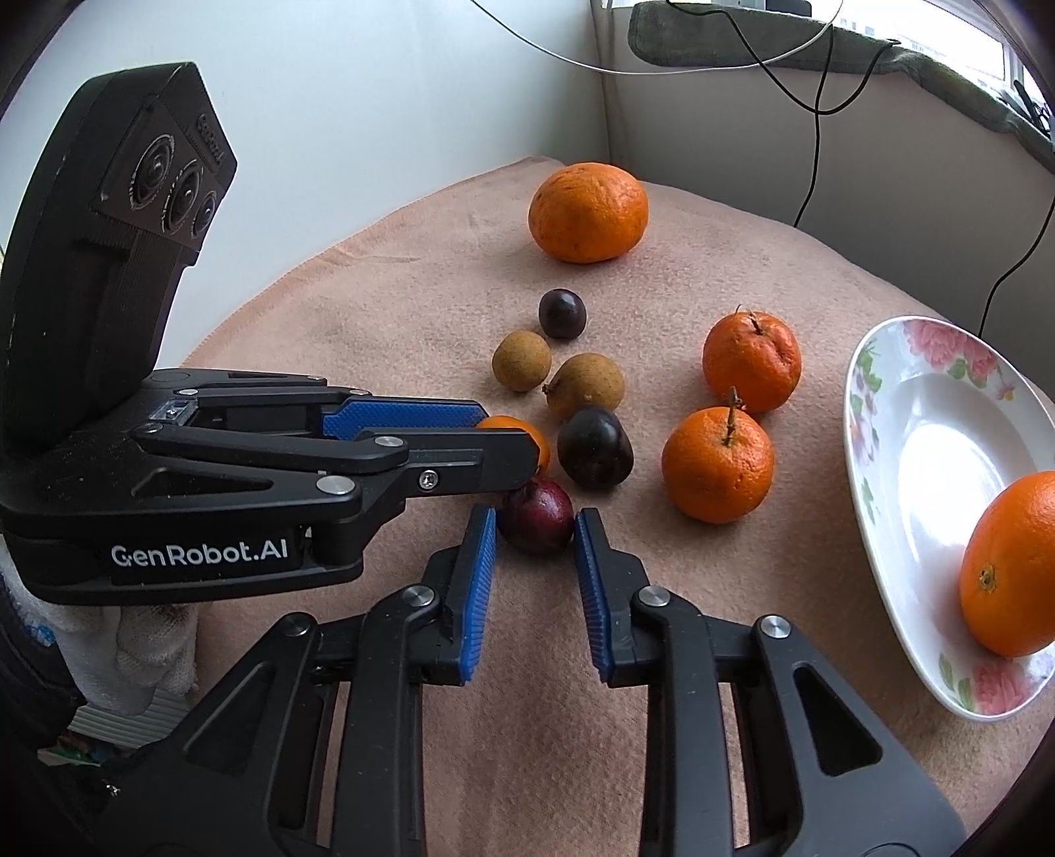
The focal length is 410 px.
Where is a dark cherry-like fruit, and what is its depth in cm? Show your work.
Location: (562, 310)
Endpoints: (562, 289), (562, 339)
Size in pixels = 339 - 289 = 50 px
True size ≈ 2.4 cm
Distance = focal length * true size / size in pixels = 410 * 2.4 / 50 = 19.7 cm
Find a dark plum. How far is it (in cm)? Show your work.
Location: (595, 450)
Endpoints: (575, 412), (612, 486)
Size in pixels = sqrt((612 - 575)^2 + (486 - 412)^2) = 83 px
True size ≈ 2.7 cm
Distance = focal length * true size / size in pixels = 410 * 2.7 / 83 = 13.3 cm
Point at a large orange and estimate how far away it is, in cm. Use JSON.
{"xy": [587, 212], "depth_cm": 19.5}
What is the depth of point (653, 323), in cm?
18.6
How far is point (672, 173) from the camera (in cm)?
40.8
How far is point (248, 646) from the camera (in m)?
0.11
